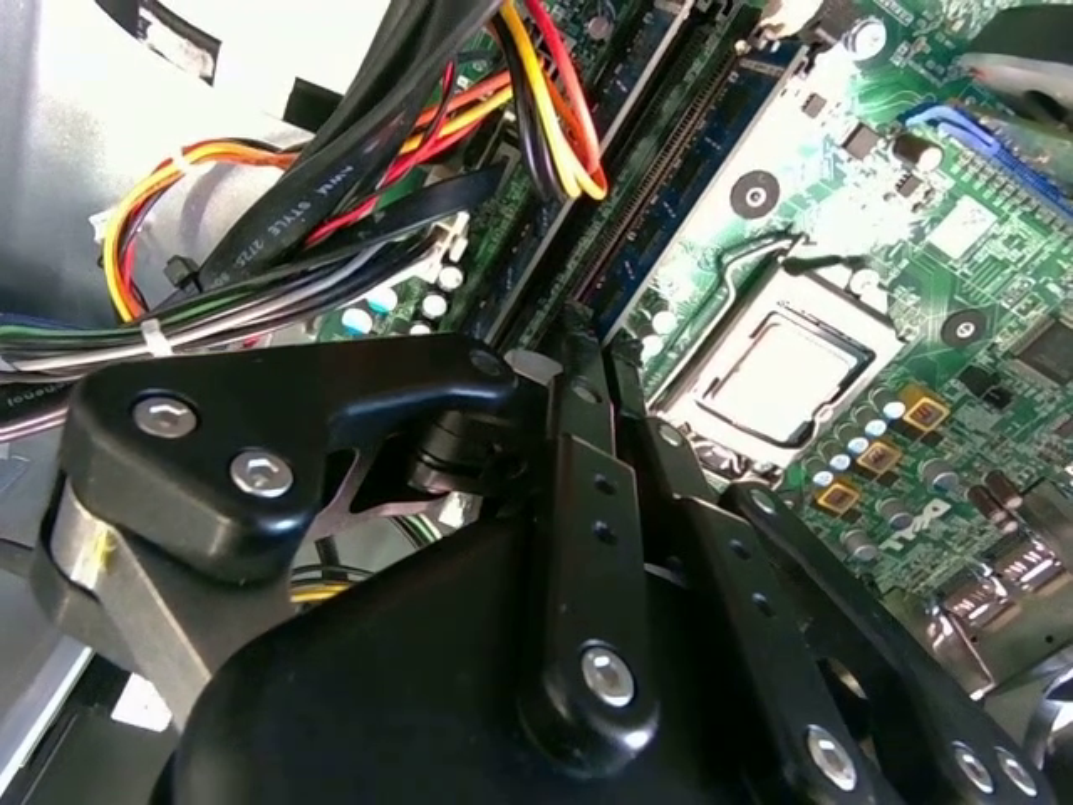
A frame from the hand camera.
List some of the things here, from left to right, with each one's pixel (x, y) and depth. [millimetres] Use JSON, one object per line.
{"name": "black cable bundle", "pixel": [409, 51], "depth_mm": 87}
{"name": "blue expansion slot", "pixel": [756, 77], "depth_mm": 136}
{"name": "blue expansion slot", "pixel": [954, 123], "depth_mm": 138}
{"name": "green motherboard", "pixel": [974, 269], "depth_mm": 172}

